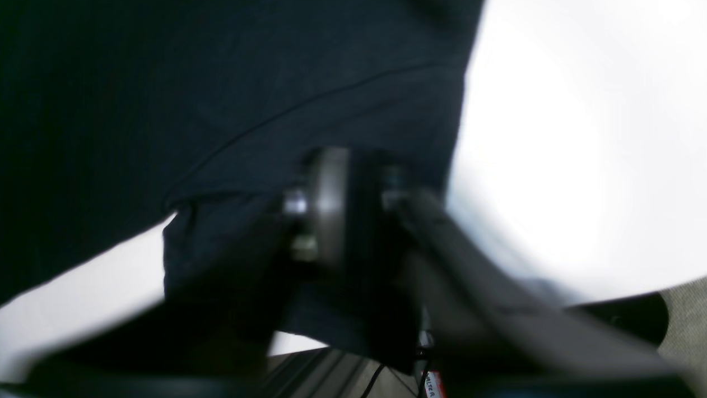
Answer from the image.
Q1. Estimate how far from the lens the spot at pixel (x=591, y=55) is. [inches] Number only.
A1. 5.5

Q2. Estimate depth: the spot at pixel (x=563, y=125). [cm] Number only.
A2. 14.4

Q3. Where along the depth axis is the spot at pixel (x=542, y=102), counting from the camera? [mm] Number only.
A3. 147

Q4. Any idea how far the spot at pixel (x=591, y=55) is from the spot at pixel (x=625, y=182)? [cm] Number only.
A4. 6.0

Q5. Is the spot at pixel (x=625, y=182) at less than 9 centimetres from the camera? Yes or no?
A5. No.

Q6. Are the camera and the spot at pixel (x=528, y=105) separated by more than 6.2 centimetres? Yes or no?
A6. Yes.

